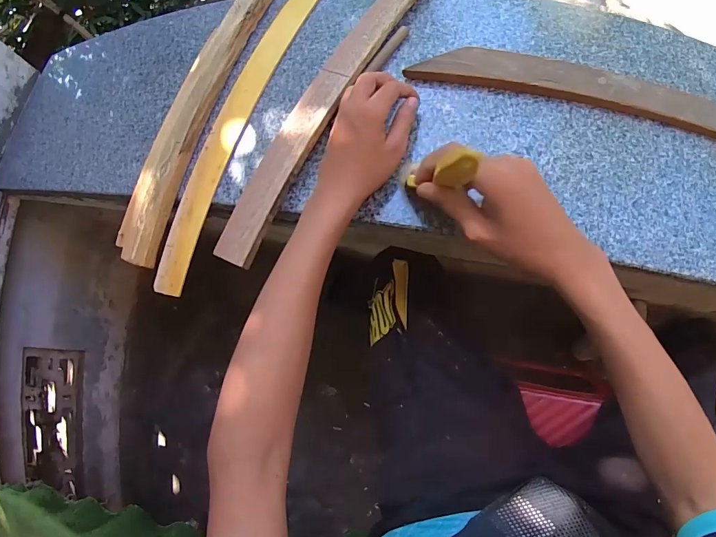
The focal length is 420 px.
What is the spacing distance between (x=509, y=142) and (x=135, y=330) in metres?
1.26

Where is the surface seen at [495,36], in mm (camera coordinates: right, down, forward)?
(129, -248, 382)

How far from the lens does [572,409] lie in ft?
1.40

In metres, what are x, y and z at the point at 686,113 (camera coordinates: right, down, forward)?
(0.303, -0.161, 0.297)

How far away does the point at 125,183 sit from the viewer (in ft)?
1.58

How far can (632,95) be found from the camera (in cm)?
31.5

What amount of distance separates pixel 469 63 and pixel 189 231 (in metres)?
0.32

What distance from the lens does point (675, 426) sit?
0.20m

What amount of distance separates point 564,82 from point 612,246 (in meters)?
0.17

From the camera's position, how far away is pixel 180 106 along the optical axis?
445mm

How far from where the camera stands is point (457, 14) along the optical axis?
401 millimetres

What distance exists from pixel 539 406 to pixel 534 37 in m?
0.42

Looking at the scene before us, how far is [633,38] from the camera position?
0.34m

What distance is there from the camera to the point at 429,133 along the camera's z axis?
0.38 meters

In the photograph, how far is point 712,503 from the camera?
172 mm

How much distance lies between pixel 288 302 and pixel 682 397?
27.1cm

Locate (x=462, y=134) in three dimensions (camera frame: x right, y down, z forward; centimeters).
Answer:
(9.0, -12.2, 36.4)
